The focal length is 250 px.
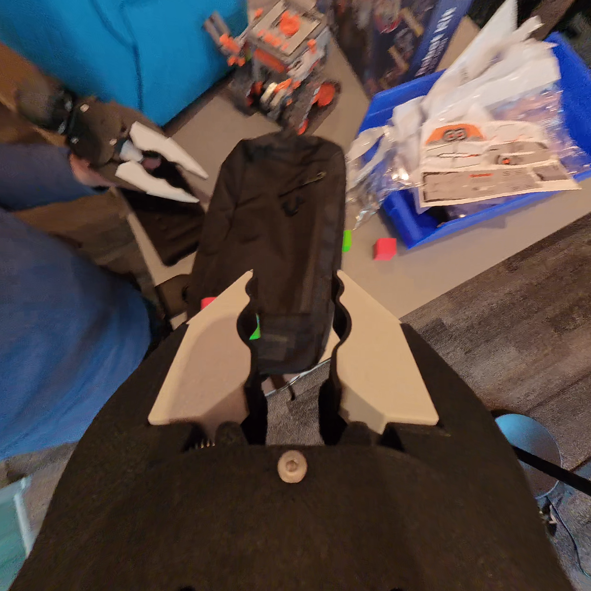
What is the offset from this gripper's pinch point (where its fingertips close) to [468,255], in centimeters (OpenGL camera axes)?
(27.4, 4.9, -24.2)

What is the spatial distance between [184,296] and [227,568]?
364 mm

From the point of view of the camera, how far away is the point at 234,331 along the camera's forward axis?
88 mm

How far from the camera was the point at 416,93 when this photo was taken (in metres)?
0.359

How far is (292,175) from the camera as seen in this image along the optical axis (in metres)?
0.381

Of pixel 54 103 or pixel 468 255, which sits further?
pixel 468 255

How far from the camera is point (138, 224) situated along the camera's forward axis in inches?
16.83

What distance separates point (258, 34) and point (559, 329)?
1916 mm

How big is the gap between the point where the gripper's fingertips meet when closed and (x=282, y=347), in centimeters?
15.4

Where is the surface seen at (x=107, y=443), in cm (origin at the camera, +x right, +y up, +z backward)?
(-4.3, -3.4, -5.6)

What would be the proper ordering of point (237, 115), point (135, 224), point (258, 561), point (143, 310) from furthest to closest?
point (143, 310), point (237, 115), point (135, 224), point (258, 561)

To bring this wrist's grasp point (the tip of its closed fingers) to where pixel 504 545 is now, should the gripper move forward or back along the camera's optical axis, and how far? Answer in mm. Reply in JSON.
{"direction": "back", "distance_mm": 112}

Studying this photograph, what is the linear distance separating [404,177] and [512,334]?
1.534 m

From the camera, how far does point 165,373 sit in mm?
72

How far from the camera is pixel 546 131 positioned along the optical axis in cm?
34.9

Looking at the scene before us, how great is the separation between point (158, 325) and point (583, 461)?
2032 mm

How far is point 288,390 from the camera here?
1.368m

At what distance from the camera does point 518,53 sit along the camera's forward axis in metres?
0.310

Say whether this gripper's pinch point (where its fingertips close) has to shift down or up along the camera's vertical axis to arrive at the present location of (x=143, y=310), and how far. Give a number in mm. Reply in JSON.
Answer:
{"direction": "down", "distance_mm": 51}

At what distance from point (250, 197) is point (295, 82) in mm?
175

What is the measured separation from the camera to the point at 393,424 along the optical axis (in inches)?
2.44

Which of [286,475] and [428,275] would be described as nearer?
[286,475]

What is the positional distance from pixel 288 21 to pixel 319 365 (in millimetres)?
1310

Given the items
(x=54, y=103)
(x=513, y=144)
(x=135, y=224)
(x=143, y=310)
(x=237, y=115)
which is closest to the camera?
(x=54, y=103)

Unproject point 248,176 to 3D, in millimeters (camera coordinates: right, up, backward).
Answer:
(-73, 183, -382)

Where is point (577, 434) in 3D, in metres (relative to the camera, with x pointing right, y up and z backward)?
(1.436, -0.706, -1.263)

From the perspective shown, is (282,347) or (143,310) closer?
(282,347)
